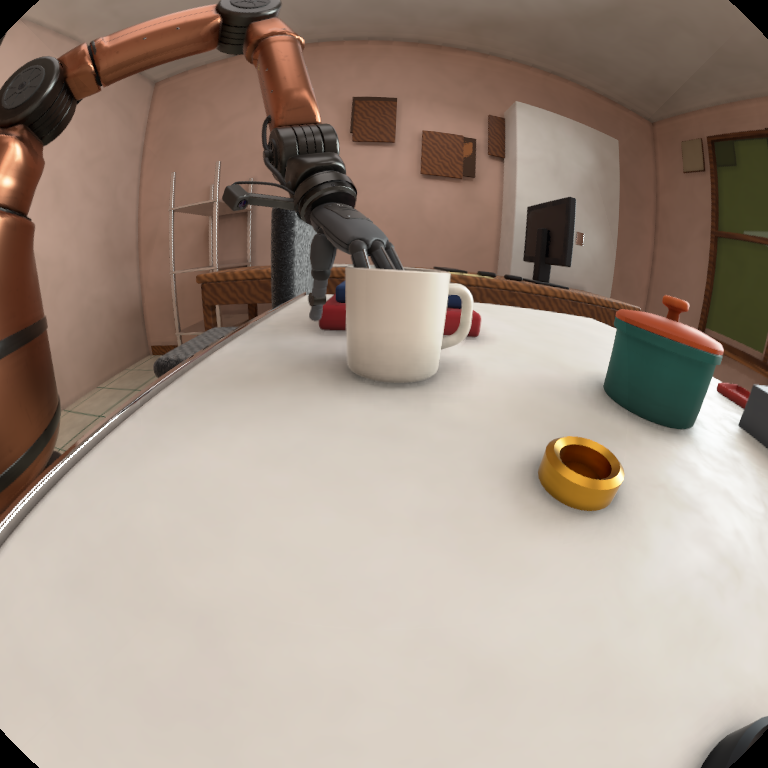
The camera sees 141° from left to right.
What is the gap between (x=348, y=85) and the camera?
5.338 feet

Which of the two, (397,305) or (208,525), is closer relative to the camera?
(208,525)

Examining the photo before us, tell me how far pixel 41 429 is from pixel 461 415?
511mm

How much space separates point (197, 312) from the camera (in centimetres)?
235.0

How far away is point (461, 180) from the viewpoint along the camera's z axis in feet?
6.493

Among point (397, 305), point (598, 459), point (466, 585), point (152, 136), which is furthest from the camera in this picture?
point (152, 136)

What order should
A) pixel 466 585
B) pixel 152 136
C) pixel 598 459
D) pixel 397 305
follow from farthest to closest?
pixel 152 136 > pixel 397 305 > pixel 598 459 > pixel 466 585

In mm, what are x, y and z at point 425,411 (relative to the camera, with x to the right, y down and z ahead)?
(29, 19, 212)

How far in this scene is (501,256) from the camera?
2.140m

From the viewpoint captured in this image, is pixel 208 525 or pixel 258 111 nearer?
pixel 208 525

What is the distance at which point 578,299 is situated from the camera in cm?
142.7

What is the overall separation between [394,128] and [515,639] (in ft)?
8.565

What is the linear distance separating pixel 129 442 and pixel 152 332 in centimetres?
310.7

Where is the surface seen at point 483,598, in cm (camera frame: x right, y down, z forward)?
(3.4, 7.4, 8.6)

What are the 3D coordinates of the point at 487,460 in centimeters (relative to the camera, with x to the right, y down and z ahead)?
(5.7, 4.2, 16.2)

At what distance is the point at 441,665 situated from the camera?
64 mm

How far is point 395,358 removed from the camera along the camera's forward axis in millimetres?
241

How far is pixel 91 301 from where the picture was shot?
161.1 centimetres

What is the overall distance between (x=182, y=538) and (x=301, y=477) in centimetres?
6.5

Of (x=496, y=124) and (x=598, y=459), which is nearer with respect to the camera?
(x=598, y=459)

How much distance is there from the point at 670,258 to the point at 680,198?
0.625 m

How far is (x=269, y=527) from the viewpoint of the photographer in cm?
11.2

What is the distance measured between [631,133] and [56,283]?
503.5 centimetres
